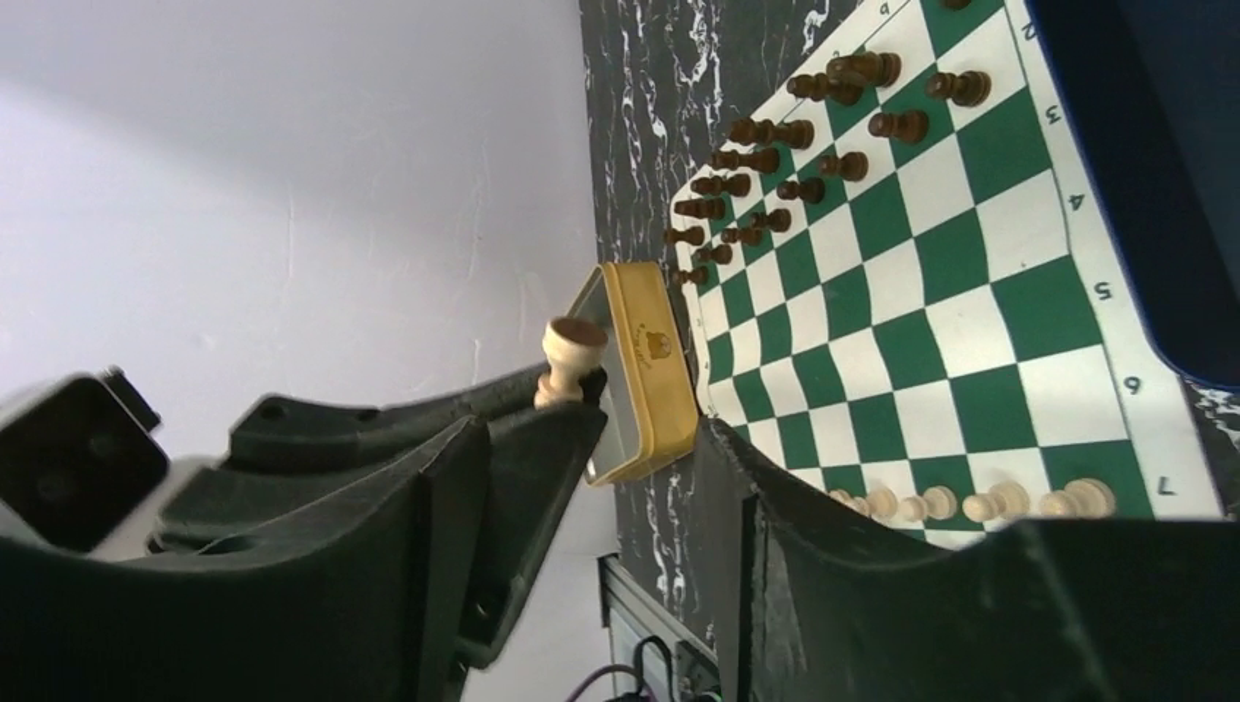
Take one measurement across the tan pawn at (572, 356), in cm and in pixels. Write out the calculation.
True size ≈ 2.1 cm
Edge pixels: (566, 401), (578, 319)
Size in the image = √((578 - 566)² + (401 - 319)²) = 83 px
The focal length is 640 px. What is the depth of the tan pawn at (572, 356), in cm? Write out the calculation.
Distance from the camera = focal length · true size / size in the image = 640 · 2.1 / 83 = 16.2 cm
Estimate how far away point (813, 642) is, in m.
0.089
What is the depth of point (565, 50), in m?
0.761
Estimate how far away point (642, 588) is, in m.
0.720
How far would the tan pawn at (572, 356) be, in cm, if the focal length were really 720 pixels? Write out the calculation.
Distance from the camera = focal length · true size / size in the image = 720 · 2.1 / 83 = 18.2 cm
